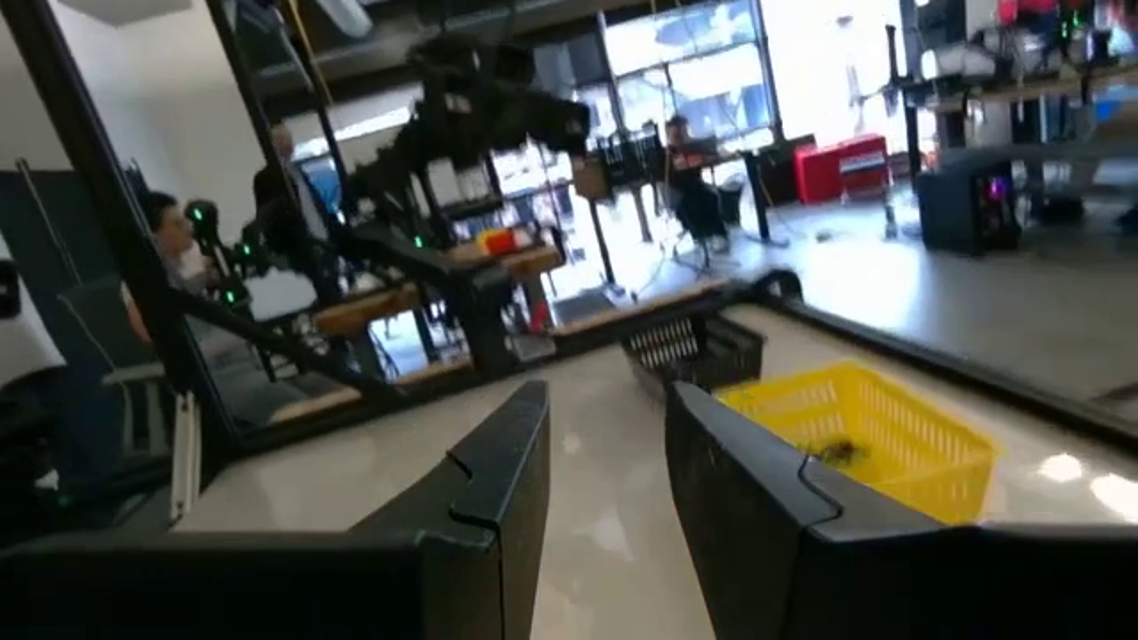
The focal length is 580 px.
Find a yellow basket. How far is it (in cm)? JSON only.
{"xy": [836, 409], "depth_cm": 42.8}
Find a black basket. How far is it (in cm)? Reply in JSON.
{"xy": [708, 340], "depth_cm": 67.3}
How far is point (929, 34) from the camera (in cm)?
384.6
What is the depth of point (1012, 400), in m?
0.447
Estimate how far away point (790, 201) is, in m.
4.387
